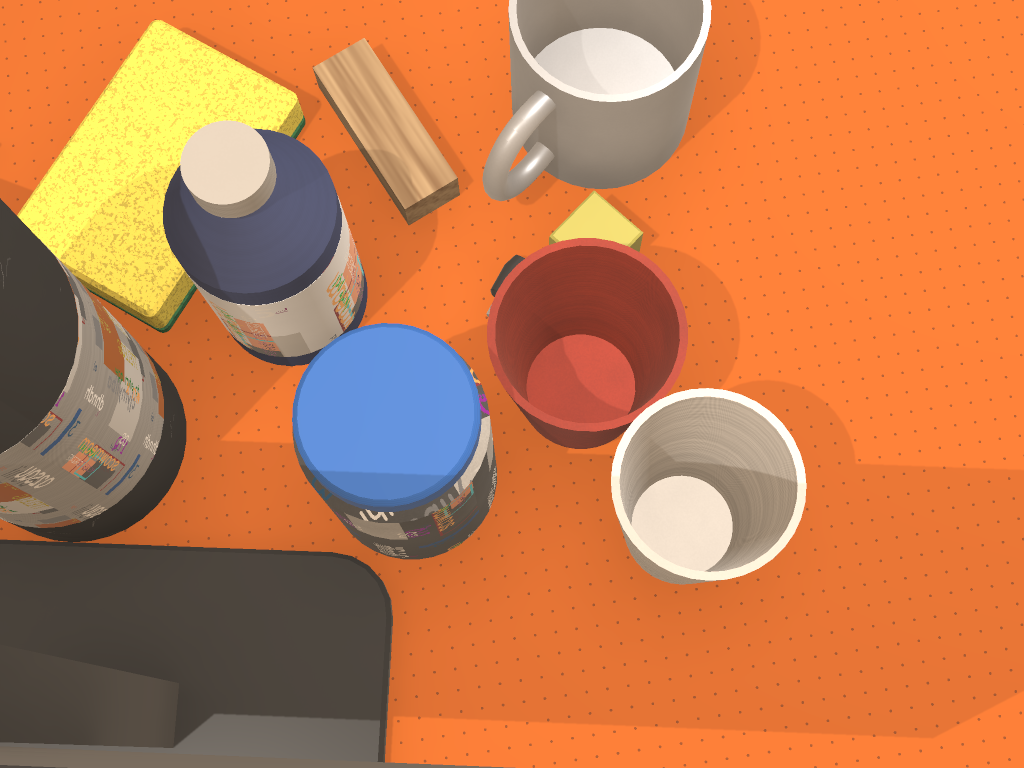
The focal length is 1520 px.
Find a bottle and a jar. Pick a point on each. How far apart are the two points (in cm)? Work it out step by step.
Bottle: at (265, 241), depth ≈ 52.8 cm
Jar: at (397, 439), depth ≈ 50.8 cm
Difference across the image ≈ 8.3 cm
Depth difference = 52.8 - 50.8 = 2.0 cm
Total distance = √(difference across the image² + depth difference²) = √(8.3² + 2.0²) = 8.5 cm
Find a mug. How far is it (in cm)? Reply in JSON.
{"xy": [597, 64], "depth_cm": 66.9}
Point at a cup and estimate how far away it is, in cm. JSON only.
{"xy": [707, 486], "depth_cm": 62.3}
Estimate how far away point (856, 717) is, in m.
0.604
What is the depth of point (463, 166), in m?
0.663
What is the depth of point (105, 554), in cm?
61.4
